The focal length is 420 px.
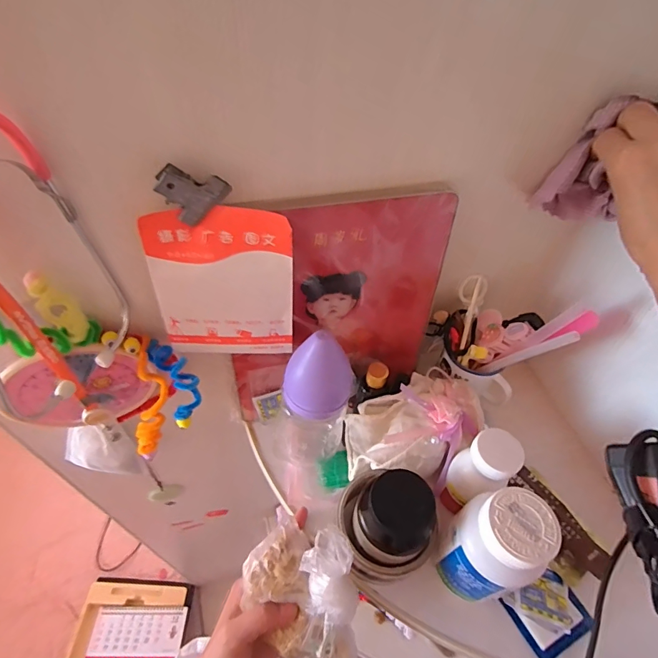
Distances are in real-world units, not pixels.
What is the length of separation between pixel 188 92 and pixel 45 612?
161.2cm

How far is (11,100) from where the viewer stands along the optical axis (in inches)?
8.82

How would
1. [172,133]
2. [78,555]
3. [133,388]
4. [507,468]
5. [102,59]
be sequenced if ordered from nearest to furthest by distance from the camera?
[102,59]
[172,133]
[507,468]
[133,388]
[78,555]

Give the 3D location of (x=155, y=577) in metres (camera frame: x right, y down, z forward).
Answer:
(-0.536, 0.768, 1.309)

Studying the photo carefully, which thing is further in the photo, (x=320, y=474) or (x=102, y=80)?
(x=320, y=474)

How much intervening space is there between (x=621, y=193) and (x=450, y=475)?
0.265 meters

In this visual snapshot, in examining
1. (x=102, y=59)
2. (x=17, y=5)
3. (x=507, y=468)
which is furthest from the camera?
(x=507, y=468)

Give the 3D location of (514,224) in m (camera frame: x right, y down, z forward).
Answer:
(0.177, -0.100, 0.405)

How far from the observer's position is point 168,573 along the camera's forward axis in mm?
1317

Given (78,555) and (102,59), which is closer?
(102,59)

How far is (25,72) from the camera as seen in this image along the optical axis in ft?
0.722

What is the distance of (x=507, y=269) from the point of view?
45.3 centimetres

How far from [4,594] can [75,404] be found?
1390 mm

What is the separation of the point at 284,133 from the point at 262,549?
1.038 ft

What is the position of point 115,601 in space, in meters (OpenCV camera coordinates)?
(-0.614, 0.785, 1.219)

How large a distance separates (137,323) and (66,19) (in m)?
0.211

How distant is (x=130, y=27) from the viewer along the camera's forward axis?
0.741ft

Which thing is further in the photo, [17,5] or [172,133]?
[172,133]

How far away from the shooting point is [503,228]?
1.324ft

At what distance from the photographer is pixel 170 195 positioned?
0.267m

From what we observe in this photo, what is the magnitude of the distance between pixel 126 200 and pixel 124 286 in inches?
2.99

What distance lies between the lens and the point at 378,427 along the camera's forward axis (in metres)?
0.424

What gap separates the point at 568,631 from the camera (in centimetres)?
35.0
